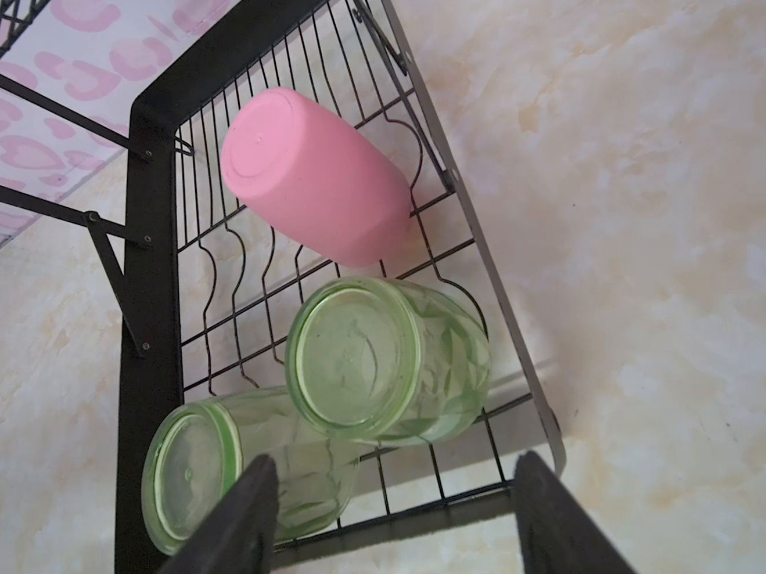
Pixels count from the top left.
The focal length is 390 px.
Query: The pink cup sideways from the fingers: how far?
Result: left: 0.04 meters
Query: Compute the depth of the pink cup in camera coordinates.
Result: ~0.19 meters
